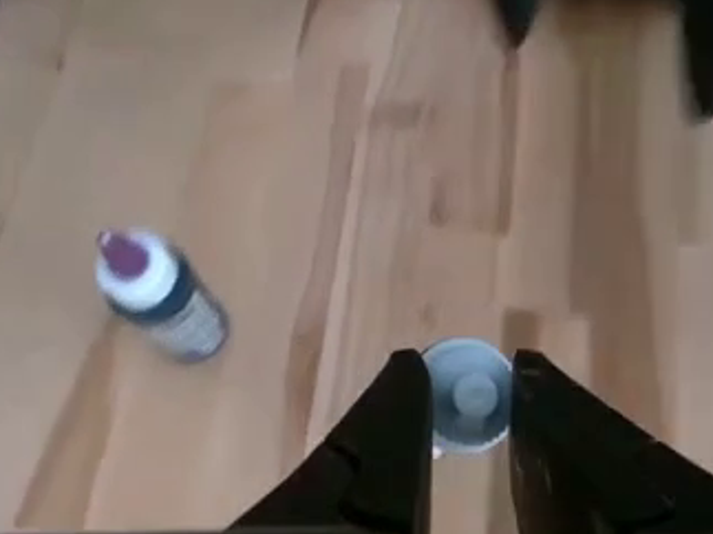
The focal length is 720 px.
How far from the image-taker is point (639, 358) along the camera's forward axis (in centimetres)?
35.0

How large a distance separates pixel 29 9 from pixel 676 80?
0.39 metres

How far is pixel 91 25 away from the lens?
430 mm

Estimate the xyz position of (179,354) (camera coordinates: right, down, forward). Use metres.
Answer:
(-0.083, 0.041, 0.342)

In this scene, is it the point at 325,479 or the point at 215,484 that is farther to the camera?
the point at 215,484

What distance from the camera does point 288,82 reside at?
0.41 meters

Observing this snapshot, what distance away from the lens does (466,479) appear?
1.093 feet

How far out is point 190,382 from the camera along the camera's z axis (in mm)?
354

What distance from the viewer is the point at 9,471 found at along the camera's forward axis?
0.34 meters

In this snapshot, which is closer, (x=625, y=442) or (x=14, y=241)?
(x=625, y=442)

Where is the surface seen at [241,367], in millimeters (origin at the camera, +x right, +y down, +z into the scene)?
(-56, 49, 356)

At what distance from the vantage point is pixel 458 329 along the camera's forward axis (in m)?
0.36

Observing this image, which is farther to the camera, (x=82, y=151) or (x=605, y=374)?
(x=82, y=151)

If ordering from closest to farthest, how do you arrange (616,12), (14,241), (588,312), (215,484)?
(215,484) < (588,312) < (14,241) < (616,12)

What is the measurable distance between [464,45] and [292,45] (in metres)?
0.10

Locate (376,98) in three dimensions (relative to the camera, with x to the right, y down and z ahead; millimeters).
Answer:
(12, -96, 407)

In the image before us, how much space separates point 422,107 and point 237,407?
0.632 feet

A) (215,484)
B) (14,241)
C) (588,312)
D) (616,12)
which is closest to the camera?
(215,484)

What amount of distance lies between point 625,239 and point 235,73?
0.24m

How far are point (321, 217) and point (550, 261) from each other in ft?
0.40

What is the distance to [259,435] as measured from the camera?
13.54 inches

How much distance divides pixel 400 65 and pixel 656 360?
21.6 cm

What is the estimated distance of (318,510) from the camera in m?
0.06
